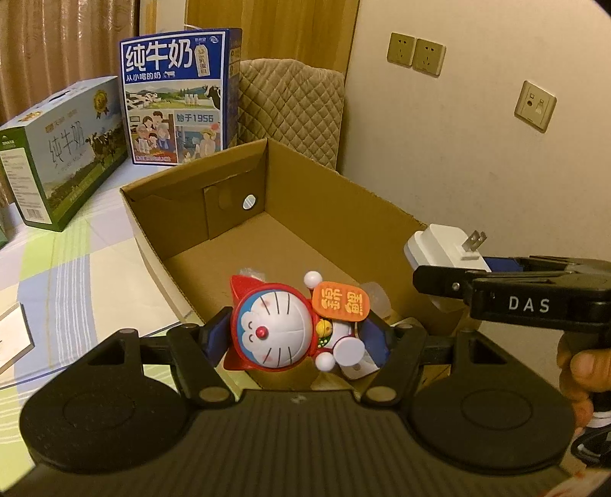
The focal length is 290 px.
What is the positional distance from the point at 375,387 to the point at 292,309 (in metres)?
0.07

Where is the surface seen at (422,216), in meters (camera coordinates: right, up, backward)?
(0.358, 0.078, -0.766)

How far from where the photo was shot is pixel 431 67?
56.2cm

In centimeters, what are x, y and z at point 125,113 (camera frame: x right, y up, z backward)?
(-35.0, 26.4, -45.8)

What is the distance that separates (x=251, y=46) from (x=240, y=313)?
0.66m

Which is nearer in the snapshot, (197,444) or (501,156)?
(197,444)

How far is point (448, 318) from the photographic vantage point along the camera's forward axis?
26.7 cm

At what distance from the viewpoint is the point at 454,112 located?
570 millimetres

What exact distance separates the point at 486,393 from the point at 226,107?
0.53 metres

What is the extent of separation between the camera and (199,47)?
1.247 ft

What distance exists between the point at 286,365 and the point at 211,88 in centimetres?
47.5

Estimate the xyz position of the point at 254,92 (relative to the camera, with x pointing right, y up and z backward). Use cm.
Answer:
(-10.4, 35.1, -59.5)

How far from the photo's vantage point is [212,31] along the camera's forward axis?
1.186ft

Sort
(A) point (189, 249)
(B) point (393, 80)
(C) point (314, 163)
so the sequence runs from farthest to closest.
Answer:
(B) point (393, 80) > (A) point (189, 249) > (C) point (314, 163)

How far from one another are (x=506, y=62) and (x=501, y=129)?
0.539ft

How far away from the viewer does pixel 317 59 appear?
684 mm

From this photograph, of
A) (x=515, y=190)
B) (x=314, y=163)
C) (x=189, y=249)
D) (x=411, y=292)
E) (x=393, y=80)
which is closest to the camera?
(x=411, y=292)

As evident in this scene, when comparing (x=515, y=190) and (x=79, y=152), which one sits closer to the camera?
(x=79, y=152)

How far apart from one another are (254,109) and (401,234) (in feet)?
1.62

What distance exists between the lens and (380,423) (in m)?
0.05

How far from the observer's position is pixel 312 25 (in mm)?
600

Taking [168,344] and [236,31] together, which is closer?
[168,344]

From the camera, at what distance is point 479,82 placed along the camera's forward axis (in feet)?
1.58
